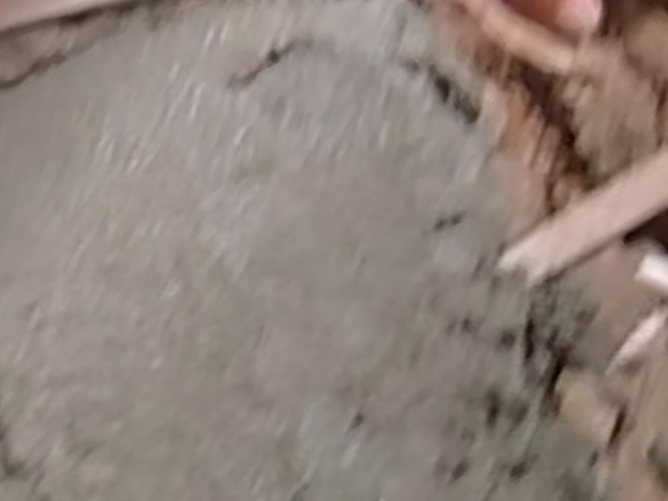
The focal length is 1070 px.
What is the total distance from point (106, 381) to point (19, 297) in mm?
43

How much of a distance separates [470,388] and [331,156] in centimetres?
9.4

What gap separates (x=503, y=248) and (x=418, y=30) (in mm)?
89

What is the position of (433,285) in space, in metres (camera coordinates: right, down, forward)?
(0.034, 0.012, 0.383)

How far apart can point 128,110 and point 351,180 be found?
0.285ft

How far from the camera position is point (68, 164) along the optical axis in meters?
0.386

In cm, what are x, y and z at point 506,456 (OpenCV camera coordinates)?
(5.7, 6.9, 37.7)

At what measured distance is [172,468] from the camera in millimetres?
364

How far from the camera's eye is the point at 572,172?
0.424 meters

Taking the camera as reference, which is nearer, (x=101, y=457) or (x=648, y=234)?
(x=101, y=457)

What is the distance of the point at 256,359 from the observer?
37.2cm

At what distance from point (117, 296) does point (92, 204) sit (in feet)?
0.116

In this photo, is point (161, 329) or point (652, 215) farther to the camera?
point (652, 215)

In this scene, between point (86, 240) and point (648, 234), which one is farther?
point (648, 234)

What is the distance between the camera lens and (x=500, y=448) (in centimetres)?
37.8

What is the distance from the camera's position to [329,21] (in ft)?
1.320

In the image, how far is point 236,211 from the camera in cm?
38.3

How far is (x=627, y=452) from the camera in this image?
396mm

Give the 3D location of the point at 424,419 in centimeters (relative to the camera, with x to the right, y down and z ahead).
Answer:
(3.0, 5.6, 37.4)

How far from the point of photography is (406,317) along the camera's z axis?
380 mm

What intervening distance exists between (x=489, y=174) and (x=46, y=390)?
0.180 metres
